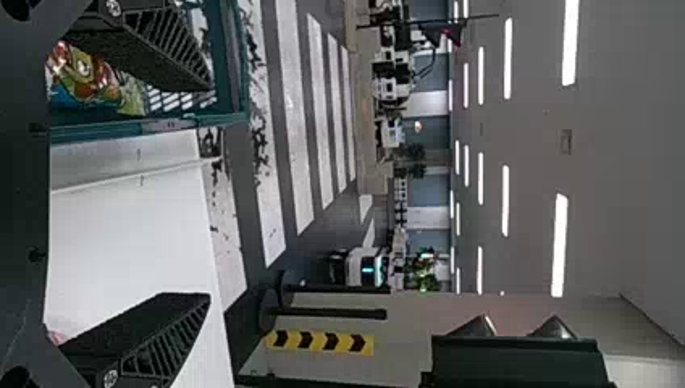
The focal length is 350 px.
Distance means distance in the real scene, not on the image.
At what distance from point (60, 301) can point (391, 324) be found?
2.50 metres

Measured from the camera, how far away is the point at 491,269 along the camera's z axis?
7205 millimetres

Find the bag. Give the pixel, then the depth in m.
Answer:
(88, 76), 0.353 m

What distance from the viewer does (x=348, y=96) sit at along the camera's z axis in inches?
235.86

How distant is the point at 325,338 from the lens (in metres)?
2.48

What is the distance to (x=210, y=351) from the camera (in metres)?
0.62

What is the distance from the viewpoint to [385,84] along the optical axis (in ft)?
28.60

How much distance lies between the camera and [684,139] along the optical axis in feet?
6.86

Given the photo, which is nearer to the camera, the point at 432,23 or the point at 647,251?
the point at 647,251

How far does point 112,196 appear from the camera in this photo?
0.43 metres

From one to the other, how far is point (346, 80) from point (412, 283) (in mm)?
6793

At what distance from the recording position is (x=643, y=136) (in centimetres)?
243.5

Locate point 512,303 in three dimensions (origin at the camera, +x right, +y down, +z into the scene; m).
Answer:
(1.361, 0.887, 2.786)

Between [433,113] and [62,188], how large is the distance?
44.327 ft

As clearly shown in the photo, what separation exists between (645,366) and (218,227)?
8.624ft

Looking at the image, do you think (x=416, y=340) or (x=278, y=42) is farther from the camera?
(x=278, y=42)

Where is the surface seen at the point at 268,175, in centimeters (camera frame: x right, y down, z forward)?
(-57.0, -13.1, 271.5)

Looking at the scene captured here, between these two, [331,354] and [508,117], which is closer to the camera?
[331,354]
